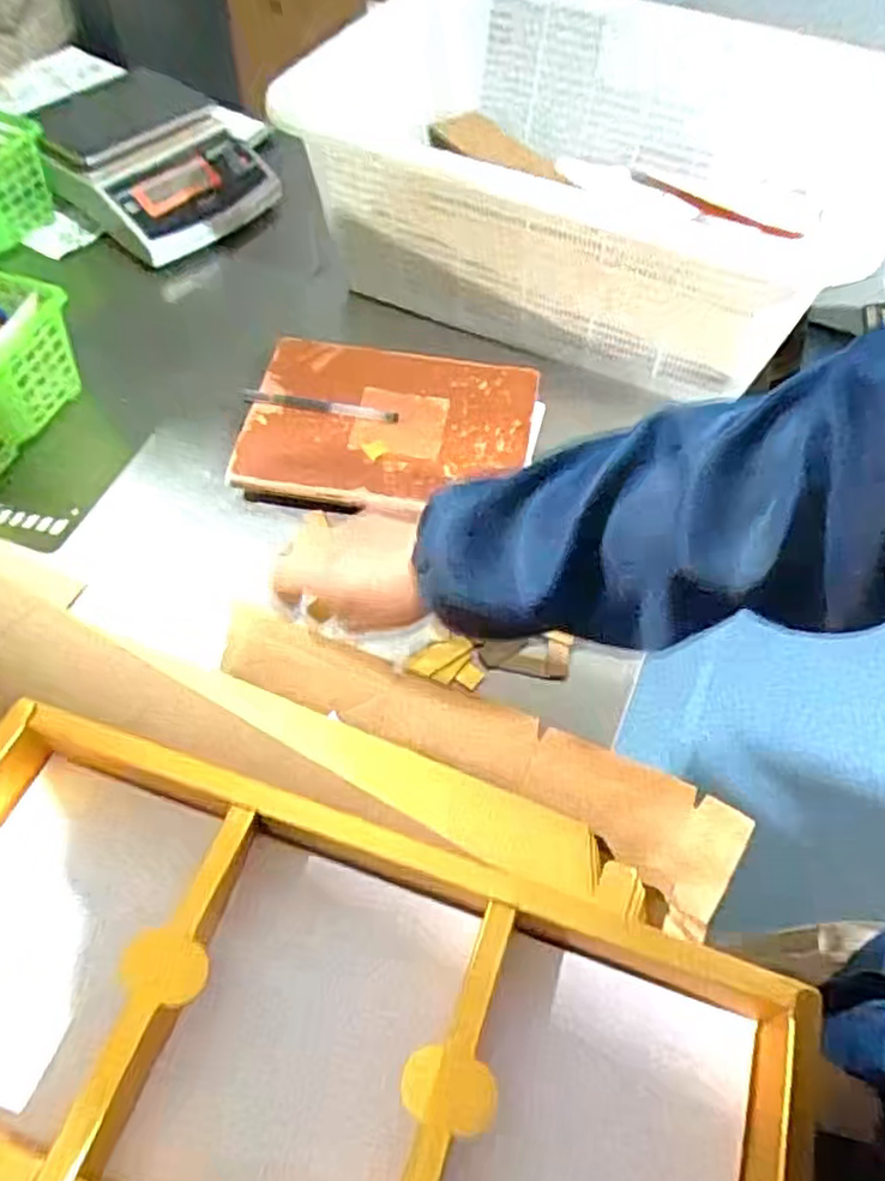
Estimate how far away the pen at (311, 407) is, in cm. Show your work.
Edge pixels: (243, 394), (399, 418)
Actual size across the line of sight ≈ 14.5 cm
Size in pixels = sqrt((399 - 243)^2 + (418 - 394)^2) = 158 px
Focal length ≈ 790 px
Depth = focal length * actual size / size in pixels = 790 * 14.5 / 158 = 72.5 cm
